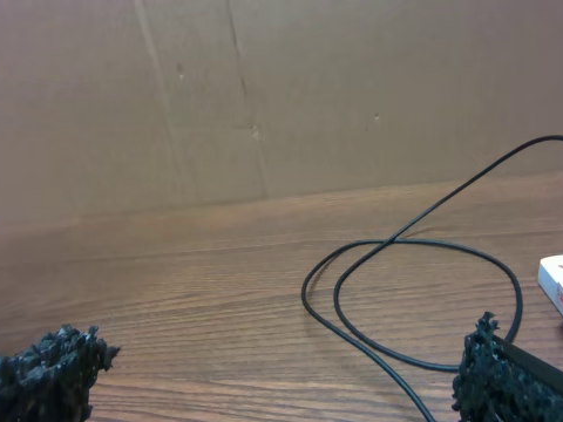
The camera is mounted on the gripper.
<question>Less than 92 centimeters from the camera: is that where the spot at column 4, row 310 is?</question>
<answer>Yep.</answer>
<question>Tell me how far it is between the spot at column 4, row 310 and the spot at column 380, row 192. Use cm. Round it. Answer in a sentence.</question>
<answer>Going straight from the spot at column 4, row 310 to the spot at column 380, row 192 covers 55 centimeters.</answer>
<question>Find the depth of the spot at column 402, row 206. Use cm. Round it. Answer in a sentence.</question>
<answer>Relative to the camera, the spot at column 402, row 206 sits at a depth of 54 centimeters.</answer>
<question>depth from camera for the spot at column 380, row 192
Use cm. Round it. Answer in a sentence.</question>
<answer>From the lens, the spot at column 380, row 192 is about 60 centimeters away.</answer>
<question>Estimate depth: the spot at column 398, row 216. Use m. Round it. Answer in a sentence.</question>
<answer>Measured from the camera, the spot at column 398, row 216 is 0.52 meters away.</answer>
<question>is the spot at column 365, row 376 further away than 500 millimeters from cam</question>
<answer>Nope.</answer>
